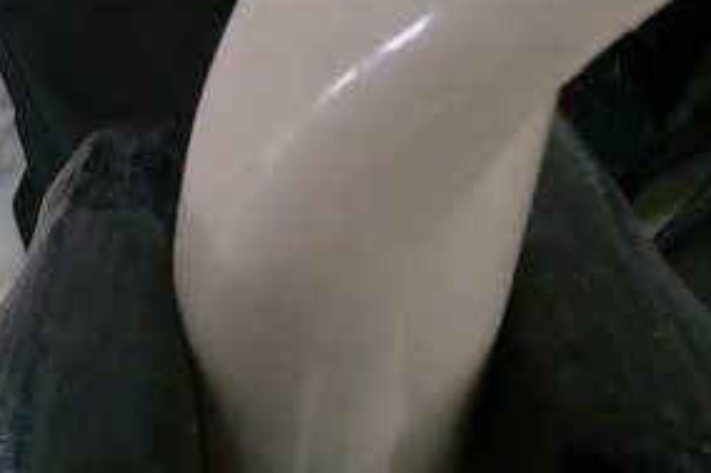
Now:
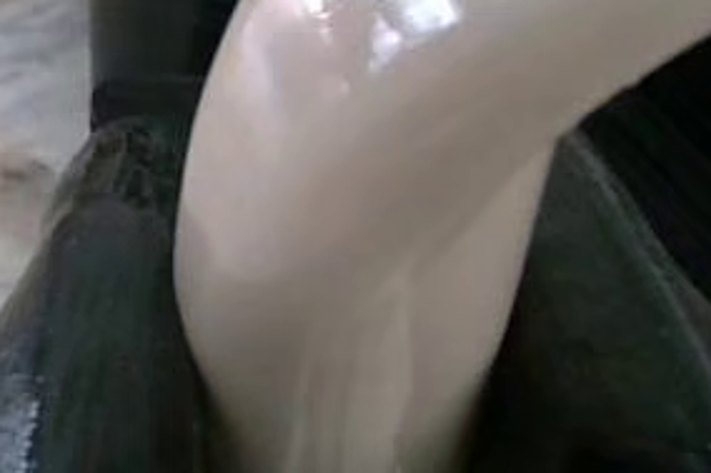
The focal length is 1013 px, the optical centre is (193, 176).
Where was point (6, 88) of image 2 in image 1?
out of view
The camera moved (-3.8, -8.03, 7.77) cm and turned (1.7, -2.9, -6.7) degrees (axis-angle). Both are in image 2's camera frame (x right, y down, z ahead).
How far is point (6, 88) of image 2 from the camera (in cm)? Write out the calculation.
Match in image 1: out of view, so can't triangulate
Depth ≈ 117.1 cm
